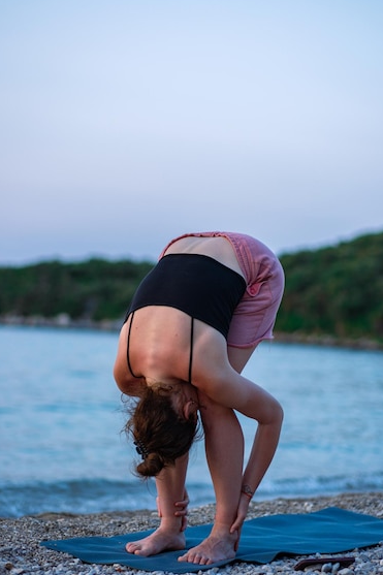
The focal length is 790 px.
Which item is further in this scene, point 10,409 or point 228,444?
point 10,409

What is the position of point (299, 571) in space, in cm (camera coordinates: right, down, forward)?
(42, 109, 302)

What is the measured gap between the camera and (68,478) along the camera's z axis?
23.9 feet

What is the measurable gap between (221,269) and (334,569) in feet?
4.11

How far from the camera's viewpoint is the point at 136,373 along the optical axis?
3211mm

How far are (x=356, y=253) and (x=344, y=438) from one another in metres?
47.9

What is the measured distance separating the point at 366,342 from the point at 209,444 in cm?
4606

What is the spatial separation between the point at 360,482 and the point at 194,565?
16.7ft

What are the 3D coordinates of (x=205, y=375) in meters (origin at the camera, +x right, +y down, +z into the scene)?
(0.05, 0.33, 2.98)

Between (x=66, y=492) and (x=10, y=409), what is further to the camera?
(x=10, y=409)

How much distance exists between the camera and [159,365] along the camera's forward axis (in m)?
3.06

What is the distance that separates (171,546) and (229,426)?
2.14ft

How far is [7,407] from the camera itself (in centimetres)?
1267

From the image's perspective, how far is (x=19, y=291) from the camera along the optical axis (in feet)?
229

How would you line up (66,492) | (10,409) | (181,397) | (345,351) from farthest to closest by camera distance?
(345,351) → (10,409) → (66,492) → (181,397)

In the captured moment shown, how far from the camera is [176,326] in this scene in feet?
10.00

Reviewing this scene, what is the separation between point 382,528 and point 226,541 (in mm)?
1285

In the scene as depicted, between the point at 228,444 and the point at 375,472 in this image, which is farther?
the point at 375,472

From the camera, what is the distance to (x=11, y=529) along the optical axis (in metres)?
4.25

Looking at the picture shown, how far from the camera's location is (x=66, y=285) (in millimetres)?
69284

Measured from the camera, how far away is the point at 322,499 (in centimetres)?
621

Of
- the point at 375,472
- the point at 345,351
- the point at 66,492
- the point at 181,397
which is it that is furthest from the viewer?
the point at 345,351

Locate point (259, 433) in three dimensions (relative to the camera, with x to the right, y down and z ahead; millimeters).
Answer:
(286, 612, 3304)
